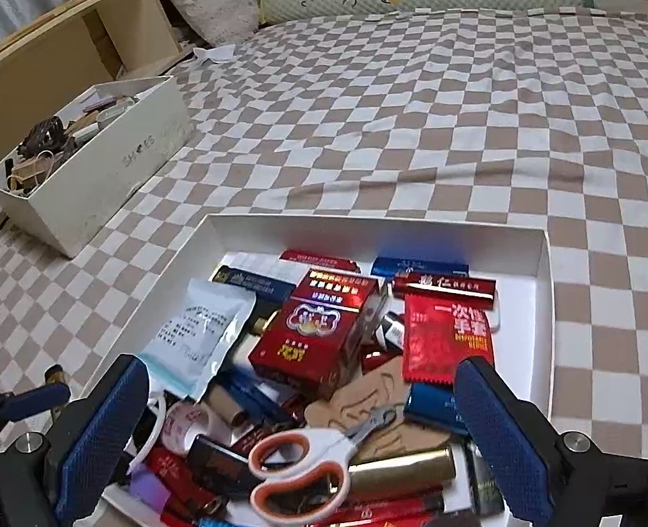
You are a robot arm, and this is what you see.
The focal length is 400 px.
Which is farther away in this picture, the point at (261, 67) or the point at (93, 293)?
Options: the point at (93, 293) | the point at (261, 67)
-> the point at (261, 67)
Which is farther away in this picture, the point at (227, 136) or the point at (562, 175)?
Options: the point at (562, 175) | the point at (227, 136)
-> the point at (227, 136)
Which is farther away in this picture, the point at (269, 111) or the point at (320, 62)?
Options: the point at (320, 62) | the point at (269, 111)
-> the point at (320, 62)
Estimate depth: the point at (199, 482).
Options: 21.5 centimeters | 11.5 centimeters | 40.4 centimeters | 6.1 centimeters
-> 21.5 centimeters
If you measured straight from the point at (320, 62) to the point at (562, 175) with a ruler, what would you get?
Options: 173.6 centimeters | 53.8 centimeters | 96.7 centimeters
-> 53.8 centimeters
